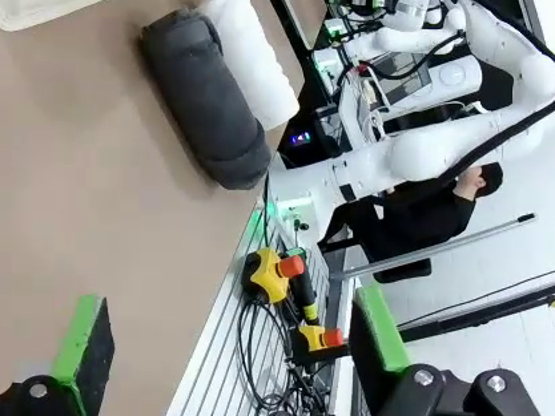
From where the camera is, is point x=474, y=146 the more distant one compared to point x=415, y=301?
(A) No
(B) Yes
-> (A) No
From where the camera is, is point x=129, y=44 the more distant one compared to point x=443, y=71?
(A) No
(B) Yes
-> (A) No
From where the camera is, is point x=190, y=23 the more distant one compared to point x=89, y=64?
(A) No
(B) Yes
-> (B) Yes
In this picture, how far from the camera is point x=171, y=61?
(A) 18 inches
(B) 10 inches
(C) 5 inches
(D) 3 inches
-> (A) 18 inches
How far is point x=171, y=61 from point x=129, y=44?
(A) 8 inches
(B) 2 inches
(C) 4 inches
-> (B) 2 inches
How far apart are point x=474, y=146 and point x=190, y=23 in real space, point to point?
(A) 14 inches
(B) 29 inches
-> (B) 29 inches
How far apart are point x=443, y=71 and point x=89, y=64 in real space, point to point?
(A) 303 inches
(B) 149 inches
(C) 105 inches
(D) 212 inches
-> (B) 149 inches
